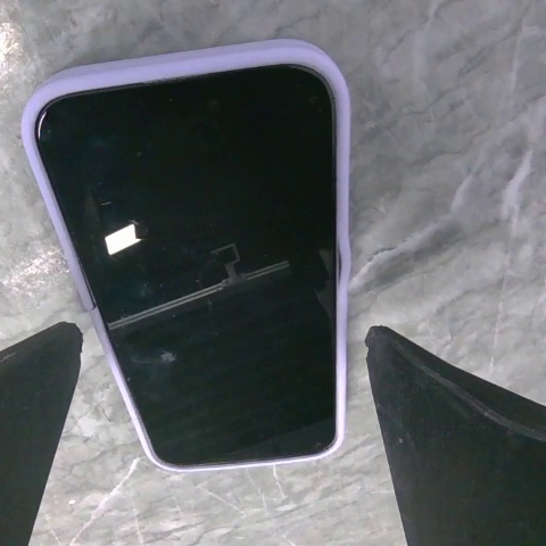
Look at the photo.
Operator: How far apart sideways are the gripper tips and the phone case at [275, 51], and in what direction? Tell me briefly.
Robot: Best guess: 0.5 in to the right.
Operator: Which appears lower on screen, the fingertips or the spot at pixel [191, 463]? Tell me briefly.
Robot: In the photo, the spot at pixel [191, 463] appears lower than the fingertips.
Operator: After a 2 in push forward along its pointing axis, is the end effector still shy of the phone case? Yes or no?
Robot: no
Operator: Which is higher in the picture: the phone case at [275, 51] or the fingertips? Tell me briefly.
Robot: In the picture, the phone case at [275, 51] appears higher than the fingertips.
